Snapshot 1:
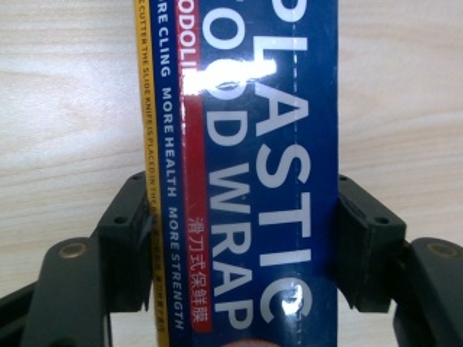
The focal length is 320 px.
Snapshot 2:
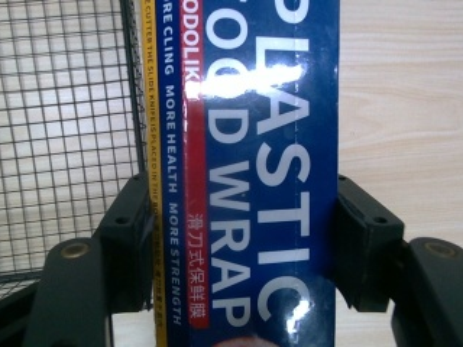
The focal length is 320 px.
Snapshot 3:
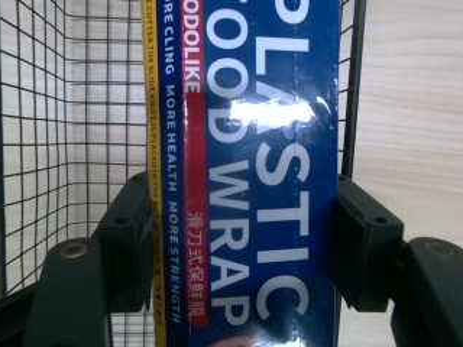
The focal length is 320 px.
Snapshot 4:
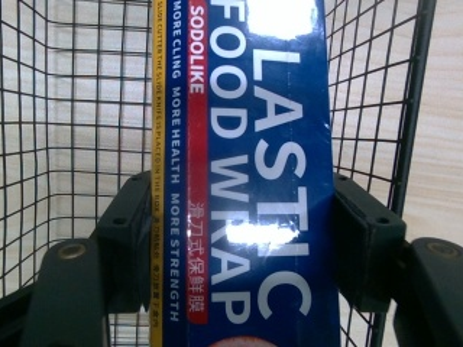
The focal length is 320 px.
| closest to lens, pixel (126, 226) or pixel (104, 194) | pixel (126, 226) |
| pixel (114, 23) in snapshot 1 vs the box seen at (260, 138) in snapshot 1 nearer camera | the box seen at (260, 138) in snapshot 1 |
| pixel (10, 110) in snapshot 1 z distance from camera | 4.6 in |
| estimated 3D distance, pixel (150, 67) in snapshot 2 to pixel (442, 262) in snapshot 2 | 3.0 in |
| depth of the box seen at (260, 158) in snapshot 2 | 3.0 in |
